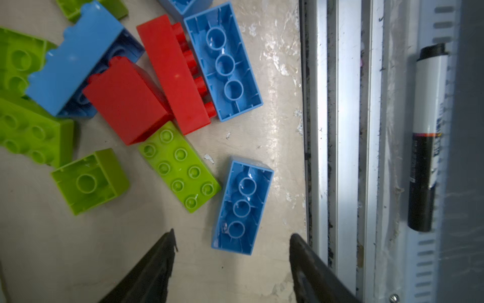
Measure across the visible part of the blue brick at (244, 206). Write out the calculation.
Real size ≈ 3.2 cm
Opposite edges: (222, 201), (263, 211)
Size in pixels = sqrt((263 - 222)^2 + (211 - 201)^2) = 42 px
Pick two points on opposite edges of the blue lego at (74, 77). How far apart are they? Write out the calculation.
Real size ≈ 6.3 cm
Opposite edges: (47, 111), (119, 22)
Size in pixels = sqrt((119 - 47)^2 + (111 - 22)^2) = 114 px
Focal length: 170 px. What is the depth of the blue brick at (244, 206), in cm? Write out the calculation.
Distance = focal length * real size / size in pixels = 170 * 3.2 / 42 = 13.0 cm
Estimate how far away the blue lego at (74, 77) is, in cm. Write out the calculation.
Distance = focal length * real size / size in pixels = 170 * 6.3 / 114 = 9.4 cm
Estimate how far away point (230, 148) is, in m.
0.140
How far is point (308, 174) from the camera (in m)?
0.151
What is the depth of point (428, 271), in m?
0.171
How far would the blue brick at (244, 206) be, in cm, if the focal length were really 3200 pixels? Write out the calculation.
Distance = focal length * real size / size in pixels = 3200 * 3.2 / 42 = 243.8 cm
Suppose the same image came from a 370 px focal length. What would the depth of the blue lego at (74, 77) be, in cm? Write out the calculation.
Distance = focal length * real size / size in pixels = 370 * 6.3 / 114 = 20.4 cm
